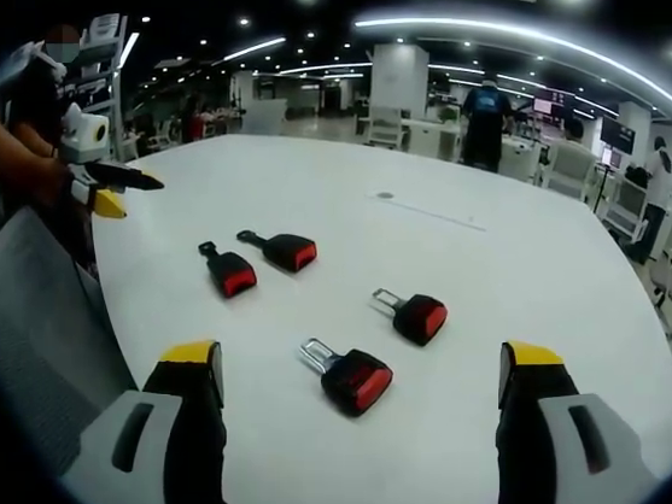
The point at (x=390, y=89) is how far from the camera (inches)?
146.5 inches
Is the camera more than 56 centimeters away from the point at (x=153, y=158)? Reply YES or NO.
YES
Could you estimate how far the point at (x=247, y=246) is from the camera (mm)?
427 millimeters
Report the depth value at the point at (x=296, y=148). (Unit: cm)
119.0 centimeters
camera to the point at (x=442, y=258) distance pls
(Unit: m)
0.410 meters
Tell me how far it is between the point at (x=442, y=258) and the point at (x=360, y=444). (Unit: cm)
32.8 centimeters
